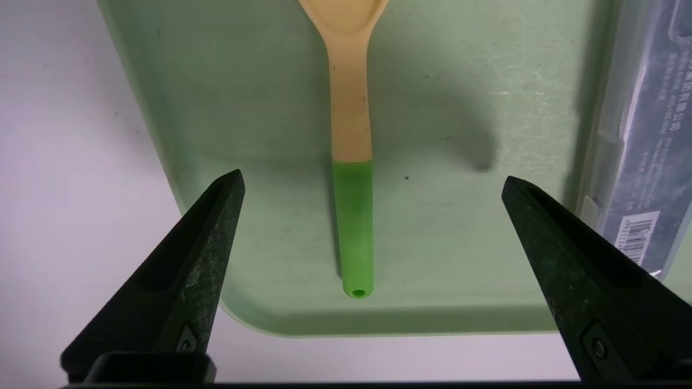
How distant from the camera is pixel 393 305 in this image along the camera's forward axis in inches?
7.17

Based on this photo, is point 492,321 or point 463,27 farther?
point 492,321

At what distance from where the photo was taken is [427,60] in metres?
0.114

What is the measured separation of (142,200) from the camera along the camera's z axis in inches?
5.97

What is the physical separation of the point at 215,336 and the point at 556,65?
0.700 feet

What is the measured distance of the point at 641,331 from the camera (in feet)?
0.213

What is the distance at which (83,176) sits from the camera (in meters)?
0.145

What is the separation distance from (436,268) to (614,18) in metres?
0.115

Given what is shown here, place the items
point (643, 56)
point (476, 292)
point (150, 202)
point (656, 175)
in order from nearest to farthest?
point (643, 56) → point (656, 175) → point (150, 202) → point (476, 292)

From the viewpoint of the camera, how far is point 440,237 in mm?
156

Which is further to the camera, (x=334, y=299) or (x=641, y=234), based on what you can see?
(x=334, y=299)

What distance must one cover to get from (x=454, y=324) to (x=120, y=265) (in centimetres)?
17.3

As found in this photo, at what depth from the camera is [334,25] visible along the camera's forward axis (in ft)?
0.328

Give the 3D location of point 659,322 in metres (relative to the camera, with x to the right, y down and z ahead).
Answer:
(0.060, 0.024, 0.066)

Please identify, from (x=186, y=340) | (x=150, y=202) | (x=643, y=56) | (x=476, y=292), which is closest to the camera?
(x=186, y=340)

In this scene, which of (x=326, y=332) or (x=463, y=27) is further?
(x=326, y=332)

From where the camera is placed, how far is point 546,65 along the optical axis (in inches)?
4.50

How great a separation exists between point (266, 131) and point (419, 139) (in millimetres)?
57

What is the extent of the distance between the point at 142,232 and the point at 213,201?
83mm

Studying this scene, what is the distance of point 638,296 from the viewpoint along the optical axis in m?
0.072

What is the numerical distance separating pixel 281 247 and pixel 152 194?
0.198 feet

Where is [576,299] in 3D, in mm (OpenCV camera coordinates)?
(55, 24, 82)

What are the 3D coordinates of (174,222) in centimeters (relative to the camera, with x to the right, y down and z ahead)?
(-7.7, 1.2, 15.8)
